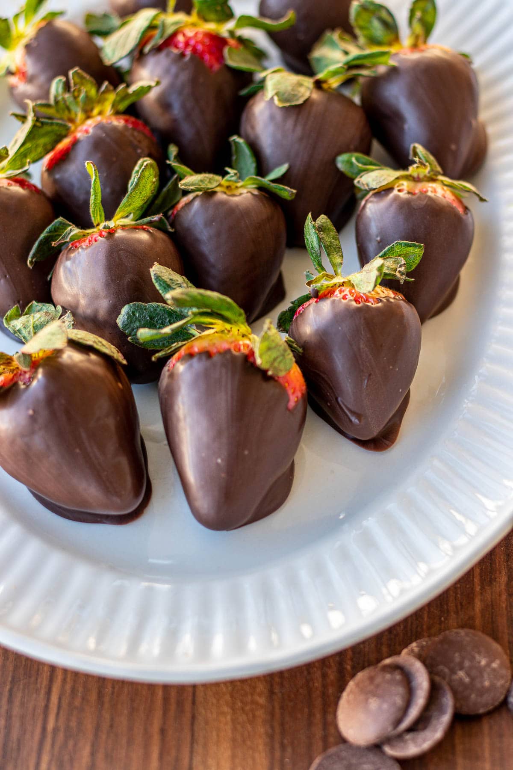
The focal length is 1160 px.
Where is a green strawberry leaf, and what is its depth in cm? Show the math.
Position in the image: (207, 305)
Endpoints: (167, 293), (245, 316)
Apparent span = √((245 - 167)² + (316 - 293)²) = 81 px
True span ≈ 2.0 cm
Distance from the camera = focal length × true span / apparent span = 1160 × 2.0 / 81 = 28.6 cm
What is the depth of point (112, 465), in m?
0.296
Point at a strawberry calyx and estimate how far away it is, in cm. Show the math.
Position in the image: (210, 330)
Endpoints: (127, 305), (301, 374)
Apparent span = √((301 - 127)² + (374 - 305)²) = 187 px
True span ≈ 4.7 cm
Distance from the camera = focal length × true span / apparent span = 1160 × 4.7 / 187 = 29.2 cm
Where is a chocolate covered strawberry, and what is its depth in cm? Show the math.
Position in the image: (223, 404)
Endpoints: (179, 276), (260, 516)
Apparent span = √((260 - 179)² + (516 - 276)²) = 253 px
True span ≈ 6.3 cm
Distance from the camera = focal length × true span / apparent span = 1160 × 6.3 / 253 = 28.9 cm
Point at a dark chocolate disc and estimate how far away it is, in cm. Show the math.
Position in the image: (425, 724)
Endpoints: (399, 758), (451, 691)
Apparent span = √((451 - 399)² + (758 - 691)²) = 85 px
True span ≈ 2.1 cm
Distance from the camera = focal length × true span / apparent span = 1160 × 2.1 / 85 = 28.7 cm
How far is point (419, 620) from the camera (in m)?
0.306
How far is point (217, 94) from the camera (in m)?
0.357
